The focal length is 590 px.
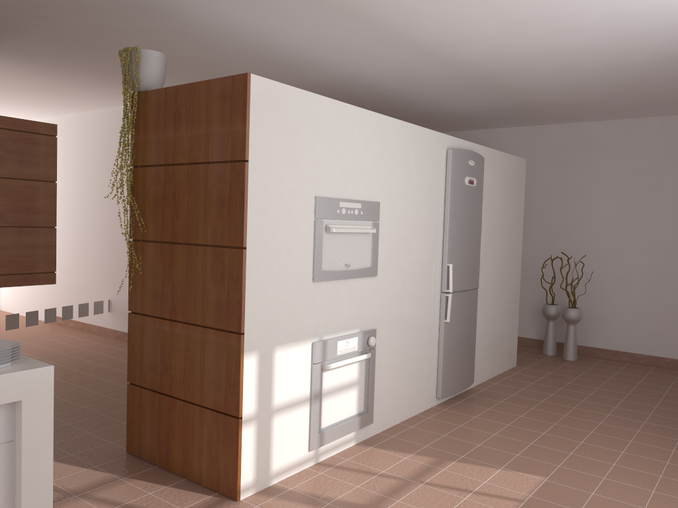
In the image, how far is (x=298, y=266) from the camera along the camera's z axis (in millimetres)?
3027

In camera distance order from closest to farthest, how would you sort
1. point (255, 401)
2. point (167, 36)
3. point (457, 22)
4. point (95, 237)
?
point (255, 401) < point (457, 22) < point (167, 36) < point (95, 237)

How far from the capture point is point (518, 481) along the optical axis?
122 inches

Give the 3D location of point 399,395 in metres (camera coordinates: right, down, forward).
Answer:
(0.41, 0.95, 3.93)

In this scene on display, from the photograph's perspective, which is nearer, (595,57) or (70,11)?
(70,11)

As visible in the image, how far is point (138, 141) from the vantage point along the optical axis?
317 cm

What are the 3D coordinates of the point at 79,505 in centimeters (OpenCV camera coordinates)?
(-118, 115, 268)

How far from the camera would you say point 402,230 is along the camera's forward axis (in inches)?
151

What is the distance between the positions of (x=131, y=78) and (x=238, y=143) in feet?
2.88

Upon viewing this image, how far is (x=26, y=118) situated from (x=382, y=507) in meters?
6.65

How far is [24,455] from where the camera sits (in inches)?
78.3

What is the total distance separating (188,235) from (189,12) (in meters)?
1.34

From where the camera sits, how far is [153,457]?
124 inches

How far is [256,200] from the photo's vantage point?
2.76 metres

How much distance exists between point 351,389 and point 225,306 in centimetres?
106

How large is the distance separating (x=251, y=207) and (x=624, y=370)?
14.8 feet

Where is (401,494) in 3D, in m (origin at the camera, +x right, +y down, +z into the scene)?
(0.31, 1.19, 2.90)

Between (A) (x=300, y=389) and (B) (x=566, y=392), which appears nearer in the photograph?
(A) (x=300, y=389)

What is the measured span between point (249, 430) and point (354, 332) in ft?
3.03

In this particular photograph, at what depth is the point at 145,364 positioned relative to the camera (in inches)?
125

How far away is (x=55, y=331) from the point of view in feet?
22.0

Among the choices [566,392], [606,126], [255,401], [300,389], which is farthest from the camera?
[606,126]

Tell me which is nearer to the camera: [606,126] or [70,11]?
[70,11]
